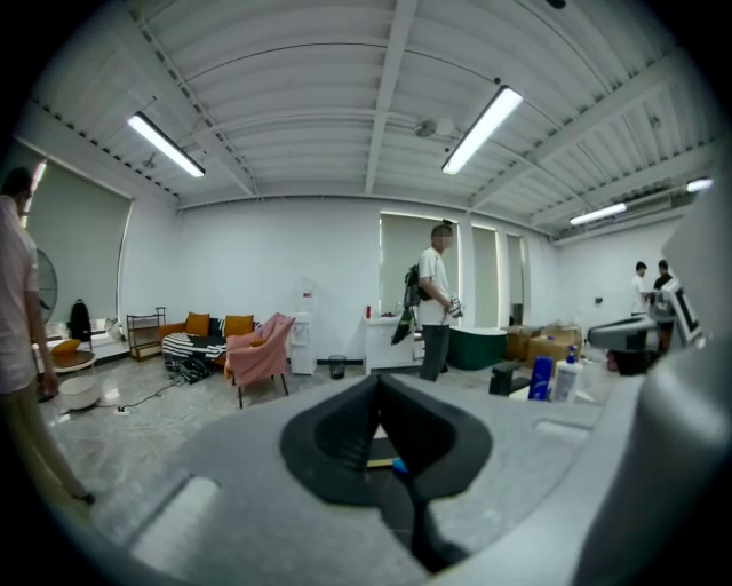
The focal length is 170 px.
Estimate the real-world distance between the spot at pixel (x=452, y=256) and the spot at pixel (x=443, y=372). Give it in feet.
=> 6.2
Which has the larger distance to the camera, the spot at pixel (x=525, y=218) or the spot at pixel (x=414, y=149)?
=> spot at pixel (x=525, y=218)
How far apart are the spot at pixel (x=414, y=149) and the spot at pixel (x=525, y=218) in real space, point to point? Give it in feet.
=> 9.4
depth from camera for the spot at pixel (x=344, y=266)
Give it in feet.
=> 8.0
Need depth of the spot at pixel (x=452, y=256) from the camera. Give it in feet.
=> 9.2
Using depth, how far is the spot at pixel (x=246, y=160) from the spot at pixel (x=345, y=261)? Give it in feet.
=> 6.2
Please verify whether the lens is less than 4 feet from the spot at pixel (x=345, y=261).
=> No
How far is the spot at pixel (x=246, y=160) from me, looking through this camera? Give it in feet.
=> 5.1
